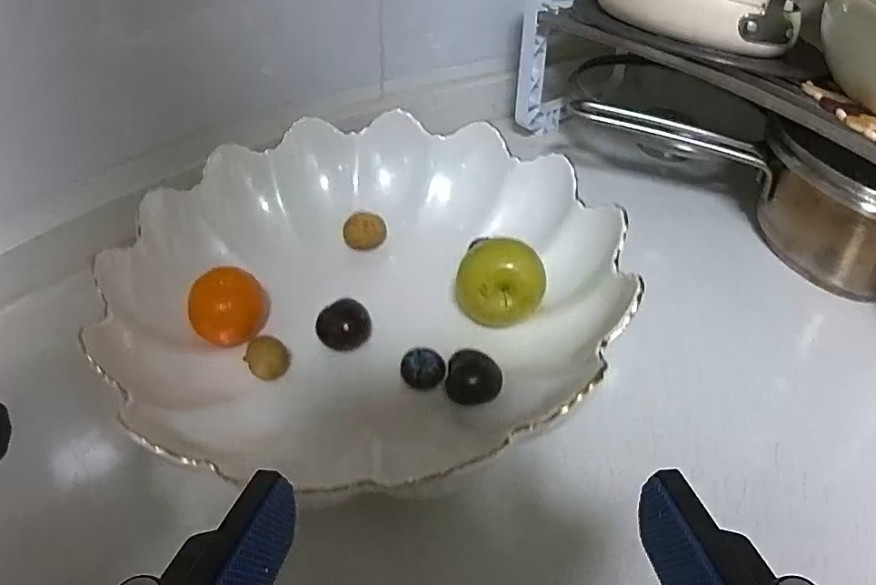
Counting pixel columns from the left edge, does the white scalloped bowl at (132, 279) come before the middle column?
yes
To push the white scalloped bowl at (132, 279) off the farther of the photo's left and right edges, which side of it do I poke, left or right?
left
